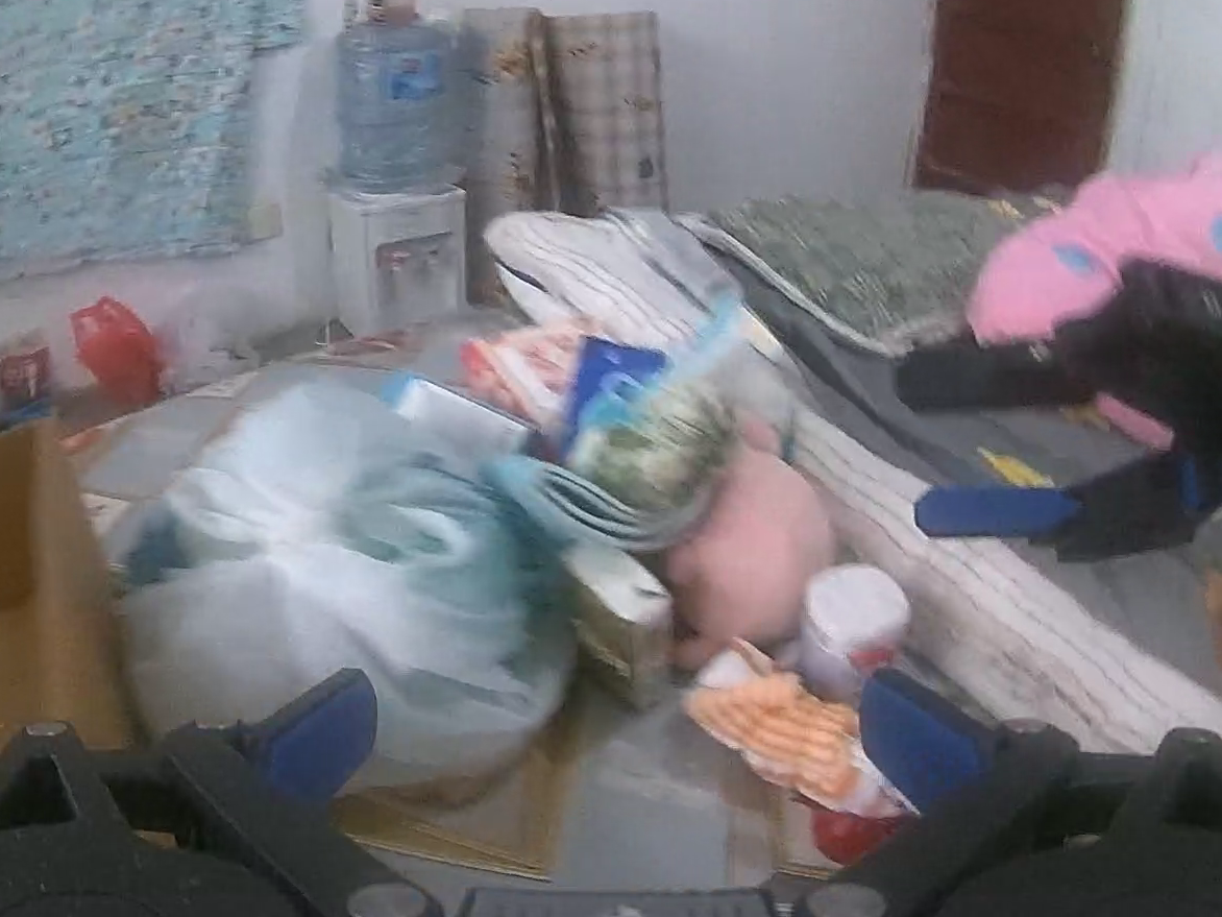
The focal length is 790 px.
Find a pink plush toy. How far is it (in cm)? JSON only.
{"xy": [741, 573], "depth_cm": 34.7}
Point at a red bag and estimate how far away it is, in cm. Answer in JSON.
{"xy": [116, 346], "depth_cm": 143.1}
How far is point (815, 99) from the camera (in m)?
2.212
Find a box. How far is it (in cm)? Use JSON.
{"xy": [5, 633], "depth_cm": 35.4}
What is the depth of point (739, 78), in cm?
201.9
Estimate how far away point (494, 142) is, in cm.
166.7
